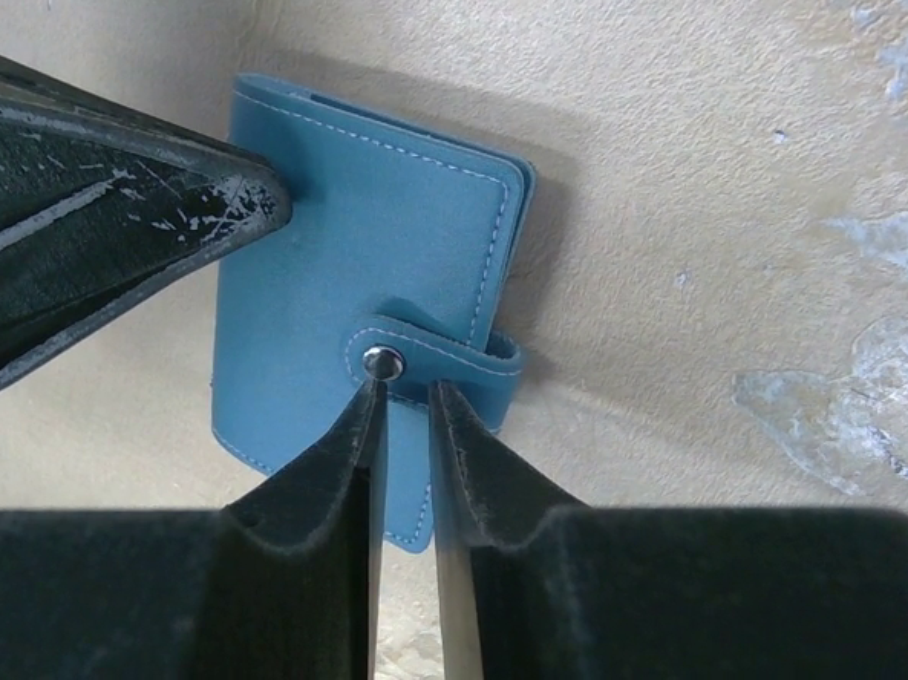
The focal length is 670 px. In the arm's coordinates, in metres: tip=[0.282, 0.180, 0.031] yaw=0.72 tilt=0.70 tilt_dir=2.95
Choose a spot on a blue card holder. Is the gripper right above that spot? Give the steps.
Blue card holder: at (380, 273)
Going straight down, the gripper lands at: (415, 383)
Gap right in the image ≈ -0.009 m
Gap up in the image ≈ 0.025 m
Image right, in the arm's axes = (cos(yaw), sin(yaw)) = (cos(0.72), sin(0.72)) = (0.752, 0.659)
Image up, in the arm's axes = (-sin(yaw), cos(yaw)) = (-0.659, 0.752)
Move = gap right × image right + gap up × image up = -0.009 × (0.752, 0.659) + 0.025 × (-0.659, 0.752) = (-0.023, 0.013) m
New position = tip + move = (0.282, 0.180) + (-0.023, 0.013) = (0.259, 0.193) m
Length of the move = √((-0.023)² + 0.013²) = 0.026 m
Lined up (within 0.02 m)? 0.026 ≥ 0.02, so no
